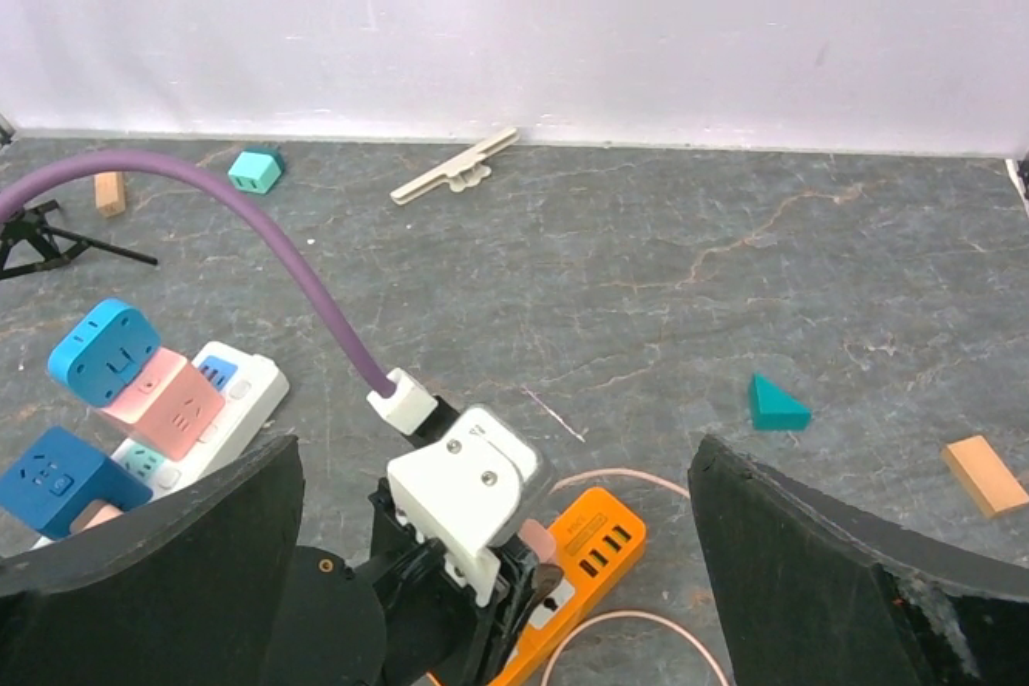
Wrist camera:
Prompt: A tool is carried from the orange power strip at pixel (600, 532) straight over to the pink block at pixel (163, 410). Does it head left or right in the picture?
Response: left

Prompt: If the wrist camera were rolled a half turn about its viewing axis before the shot, which side of the orange power strip at pixel (600, 532) would the pink block at pixel (163, 410) appear on, left or right?
Response: right

Prompt: Rejecting the object shown higher in the frame, which of the orange power strip at pixel (600, 532) or the pink block at pixel (163, 410) would be chosen?
Response: the orange power strip

